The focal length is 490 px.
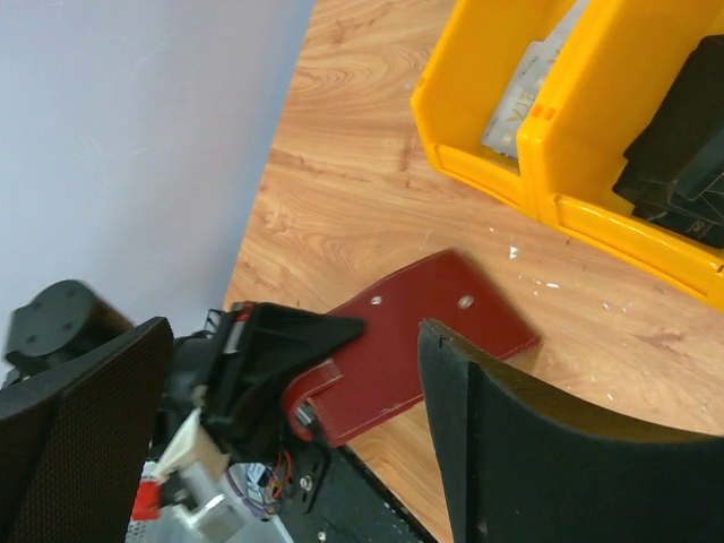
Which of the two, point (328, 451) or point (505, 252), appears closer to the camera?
point (505, 252)

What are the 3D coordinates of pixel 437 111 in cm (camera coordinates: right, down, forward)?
(5.7, -12.3, 38.1)

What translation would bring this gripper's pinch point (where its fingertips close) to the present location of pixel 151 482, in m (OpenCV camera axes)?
(-0.103, 0.106, 0.127)

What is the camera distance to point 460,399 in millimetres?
111

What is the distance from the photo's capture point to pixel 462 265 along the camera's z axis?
38.7cm

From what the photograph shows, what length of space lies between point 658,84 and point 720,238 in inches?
3.85

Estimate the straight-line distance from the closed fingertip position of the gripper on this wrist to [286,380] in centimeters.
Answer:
20.0

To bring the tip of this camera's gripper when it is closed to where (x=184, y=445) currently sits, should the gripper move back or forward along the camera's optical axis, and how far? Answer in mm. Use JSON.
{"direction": "forward", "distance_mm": 143}

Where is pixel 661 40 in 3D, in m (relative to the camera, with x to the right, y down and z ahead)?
(0.164, -0.128, 0.283)

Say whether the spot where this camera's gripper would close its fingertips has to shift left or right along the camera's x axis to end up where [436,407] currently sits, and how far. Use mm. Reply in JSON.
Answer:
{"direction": "right", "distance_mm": 40}

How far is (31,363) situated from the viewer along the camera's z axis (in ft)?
0.94

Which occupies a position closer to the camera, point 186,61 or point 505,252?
point 505,252

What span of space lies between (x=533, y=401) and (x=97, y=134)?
70.7 cm

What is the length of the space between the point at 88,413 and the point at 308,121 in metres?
0.61

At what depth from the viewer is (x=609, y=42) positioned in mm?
266

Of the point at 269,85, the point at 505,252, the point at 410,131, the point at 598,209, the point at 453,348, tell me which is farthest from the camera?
the point at 269,85

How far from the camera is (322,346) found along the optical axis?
0.35m

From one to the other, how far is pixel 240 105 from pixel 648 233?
2.040 ft

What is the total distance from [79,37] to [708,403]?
0.73 metres

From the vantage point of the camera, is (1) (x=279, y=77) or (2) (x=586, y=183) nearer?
(2) (x=586, y=183)

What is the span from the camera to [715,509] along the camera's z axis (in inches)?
1.90

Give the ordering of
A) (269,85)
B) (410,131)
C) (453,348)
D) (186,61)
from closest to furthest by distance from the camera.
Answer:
(453,348), (410,131), (186,61), (269,85)

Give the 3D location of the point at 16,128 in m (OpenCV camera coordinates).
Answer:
(-0.446, -0.185, 0.582)

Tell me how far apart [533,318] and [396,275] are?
10.3 cm

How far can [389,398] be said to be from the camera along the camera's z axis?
12.63 inches

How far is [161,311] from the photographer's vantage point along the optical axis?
0.76m

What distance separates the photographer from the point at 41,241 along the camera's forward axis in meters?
0.63
